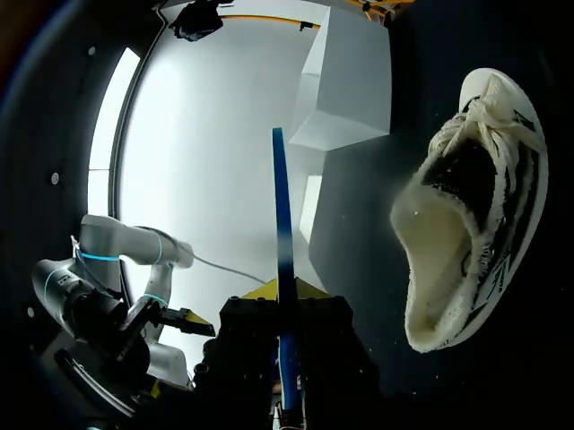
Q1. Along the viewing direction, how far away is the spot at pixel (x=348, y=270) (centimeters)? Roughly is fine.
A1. 37 centimeters

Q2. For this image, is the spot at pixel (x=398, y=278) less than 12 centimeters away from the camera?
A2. no

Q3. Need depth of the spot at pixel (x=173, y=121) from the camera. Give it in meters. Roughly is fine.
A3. 1.29 meters

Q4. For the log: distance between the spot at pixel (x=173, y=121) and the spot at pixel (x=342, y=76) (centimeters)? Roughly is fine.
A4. 160 centimeters

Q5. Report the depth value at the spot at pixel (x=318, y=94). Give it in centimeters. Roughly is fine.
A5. 26 centimeters

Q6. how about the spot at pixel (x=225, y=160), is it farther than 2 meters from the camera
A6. no

